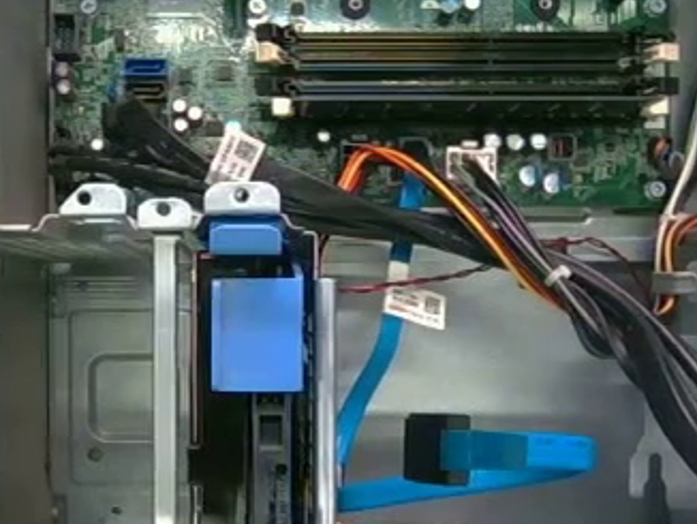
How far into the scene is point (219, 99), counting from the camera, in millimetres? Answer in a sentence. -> From the viewpoint of this photo, point (219, 99) is 337mm away.
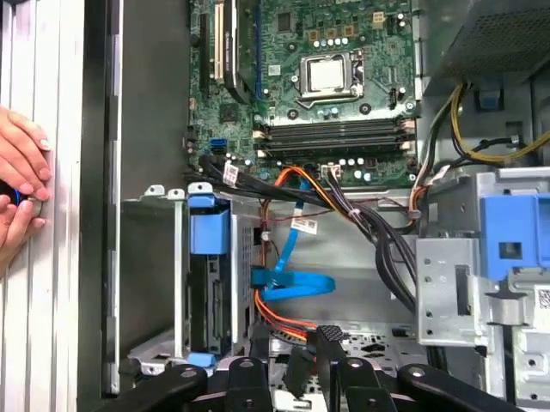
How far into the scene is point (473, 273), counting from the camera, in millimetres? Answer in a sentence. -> From the viewpoint of this photo, point (473, 273) is 191mm away.
